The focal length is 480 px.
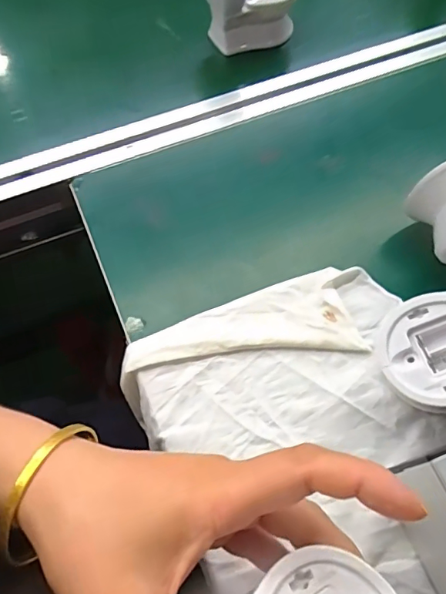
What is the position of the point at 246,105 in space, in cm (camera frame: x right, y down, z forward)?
(2.2, -18.2, 44.5)

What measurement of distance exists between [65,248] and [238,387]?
1.363ft

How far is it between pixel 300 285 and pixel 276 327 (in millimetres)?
41

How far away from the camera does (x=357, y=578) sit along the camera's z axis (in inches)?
8.06

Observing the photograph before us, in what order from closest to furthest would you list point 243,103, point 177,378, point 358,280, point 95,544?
point 95,544 < point 177,378 < point 358,280 < point 243,103

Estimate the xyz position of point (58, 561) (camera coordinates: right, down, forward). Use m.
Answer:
(-0.061, 0.097, 0.182)

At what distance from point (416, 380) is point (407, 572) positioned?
0.357 feet

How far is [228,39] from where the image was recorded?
1.551 feet

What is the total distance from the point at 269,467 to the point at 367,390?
15.7 cm

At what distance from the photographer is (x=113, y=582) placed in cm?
17.7

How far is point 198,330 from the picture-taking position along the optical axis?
34.0 cm

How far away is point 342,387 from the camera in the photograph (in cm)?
33.2

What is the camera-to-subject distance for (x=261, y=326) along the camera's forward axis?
0.344 m

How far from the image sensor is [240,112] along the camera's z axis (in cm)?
44.3

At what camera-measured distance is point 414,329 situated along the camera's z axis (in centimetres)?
29.4

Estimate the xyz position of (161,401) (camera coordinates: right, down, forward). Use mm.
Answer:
(-42, 70, 326)

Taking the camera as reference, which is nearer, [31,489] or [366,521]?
[31,489]

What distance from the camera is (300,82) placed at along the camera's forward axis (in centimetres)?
45.7

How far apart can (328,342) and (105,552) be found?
0.677 ft

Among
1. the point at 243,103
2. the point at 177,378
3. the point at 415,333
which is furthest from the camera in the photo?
the point at 243,103

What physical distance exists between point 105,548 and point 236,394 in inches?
6.27

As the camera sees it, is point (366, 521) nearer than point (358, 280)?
Yes

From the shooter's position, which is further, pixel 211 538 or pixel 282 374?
pixel 282 374
